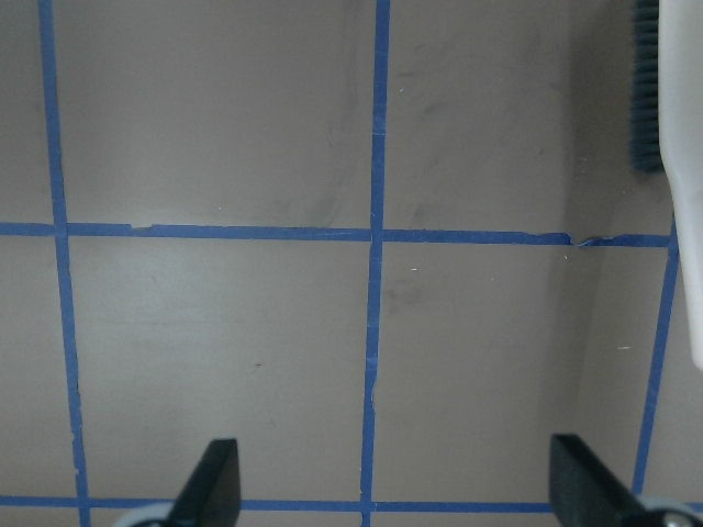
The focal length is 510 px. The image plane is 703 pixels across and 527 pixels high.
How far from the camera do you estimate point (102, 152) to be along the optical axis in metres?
0.381

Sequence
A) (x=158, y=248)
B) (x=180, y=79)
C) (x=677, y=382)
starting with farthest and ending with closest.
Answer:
(x=677, y=382), (x=158, y=248), (x=180, y=79)

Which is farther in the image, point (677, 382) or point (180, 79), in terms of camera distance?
point (677, 382)

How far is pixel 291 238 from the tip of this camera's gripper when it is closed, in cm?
25.8

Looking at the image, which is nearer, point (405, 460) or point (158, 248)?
point (158, 248)

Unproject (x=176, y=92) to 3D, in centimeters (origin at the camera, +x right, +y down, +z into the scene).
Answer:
(-13.4, -12.3, 37.4)

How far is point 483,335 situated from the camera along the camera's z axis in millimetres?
416

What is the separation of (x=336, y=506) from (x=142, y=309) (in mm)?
238

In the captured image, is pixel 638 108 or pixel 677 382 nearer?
pixel 638 108

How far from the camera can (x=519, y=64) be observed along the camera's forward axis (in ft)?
1.227

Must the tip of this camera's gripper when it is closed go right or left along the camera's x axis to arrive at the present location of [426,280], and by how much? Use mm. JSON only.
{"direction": "right", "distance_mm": 44}

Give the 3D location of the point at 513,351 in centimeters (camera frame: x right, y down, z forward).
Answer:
(12.8, 7.6, 41.9)

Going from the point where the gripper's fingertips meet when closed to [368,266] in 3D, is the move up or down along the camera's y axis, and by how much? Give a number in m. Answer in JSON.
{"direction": "up", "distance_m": 0.055}

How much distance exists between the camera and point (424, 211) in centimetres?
39.5

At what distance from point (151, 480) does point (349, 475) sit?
0.172m

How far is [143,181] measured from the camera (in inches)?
15.22

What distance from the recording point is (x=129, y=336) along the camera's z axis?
41.1 cm

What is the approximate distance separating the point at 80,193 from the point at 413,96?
0.263 metres

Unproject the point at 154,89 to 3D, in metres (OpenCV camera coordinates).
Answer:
(-0.150, -0.126, 0.373)

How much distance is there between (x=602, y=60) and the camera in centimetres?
37.4

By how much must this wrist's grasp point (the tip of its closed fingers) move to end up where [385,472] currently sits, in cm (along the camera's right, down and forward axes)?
(1.2, 12.4, 27.9)

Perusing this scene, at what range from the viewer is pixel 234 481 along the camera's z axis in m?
0.139

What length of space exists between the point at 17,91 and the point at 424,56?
0.985 ft

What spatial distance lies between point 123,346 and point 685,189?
1.420 ft

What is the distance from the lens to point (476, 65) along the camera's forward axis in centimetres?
37.4

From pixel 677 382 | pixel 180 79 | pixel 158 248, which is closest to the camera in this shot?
pixel 180 79
